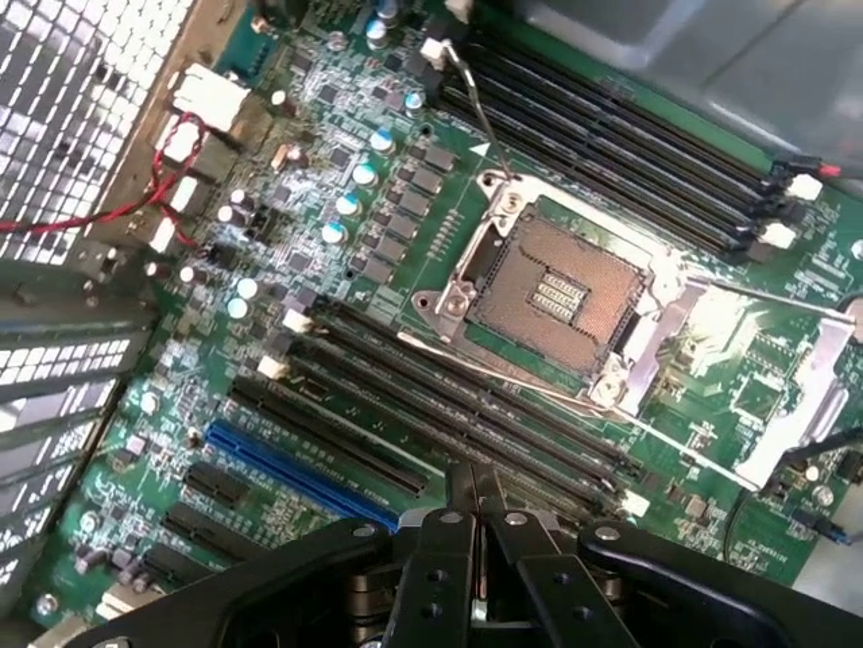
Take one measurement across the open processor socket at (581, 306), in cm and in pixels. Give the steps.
Physical size ~ 8.1 cm
Opposite edges: (468, 247), (648, 342)
Size in the image = sqrt((648 - 468)**2 + (342 - 247)**2) = 204 px
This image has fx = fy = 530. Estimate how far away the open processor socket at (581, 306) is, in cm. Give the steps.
Depth = focal length * physical size / size in the image = 530 * 8.1 / 204 = 21.0 cm
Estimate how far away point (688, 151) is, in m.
0.211
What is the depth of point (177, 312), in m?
0.226
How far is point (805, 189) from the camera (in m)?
0.196
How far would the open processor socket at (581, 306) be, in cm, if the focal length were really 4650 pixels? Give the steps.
Depth = focal length * physical size / size in the image = 4650 * 8.1 / 204 = 184.6 cm
